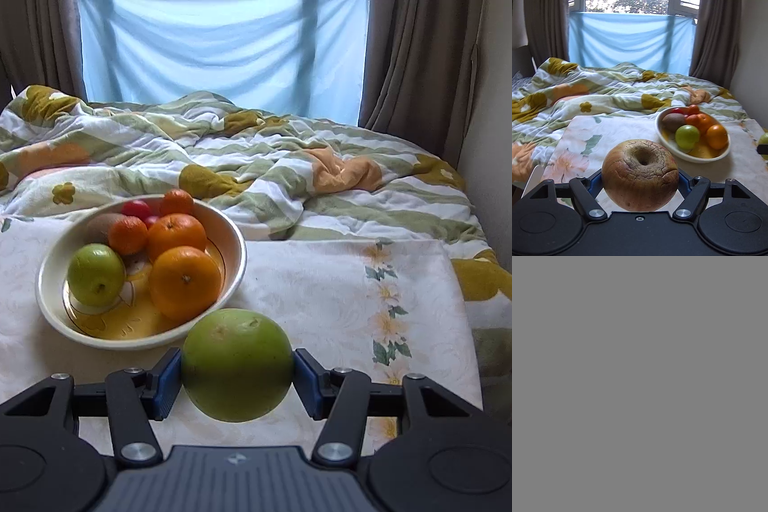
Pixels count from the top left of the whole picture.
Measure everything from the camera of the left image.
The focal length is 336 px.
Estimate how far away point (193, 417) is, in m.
0.223
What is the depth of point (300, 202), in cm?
72.2
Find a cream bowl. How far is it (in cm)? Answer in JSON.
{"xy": [51, 309], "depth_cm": 25.5}
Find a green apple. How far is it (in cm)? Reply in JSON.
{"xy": [237, 366], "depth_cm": 11.4}
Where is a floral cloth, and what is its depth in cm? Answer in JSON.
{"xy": [344, 287], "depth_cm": 31.0}
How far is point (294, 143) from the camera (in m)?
0.913
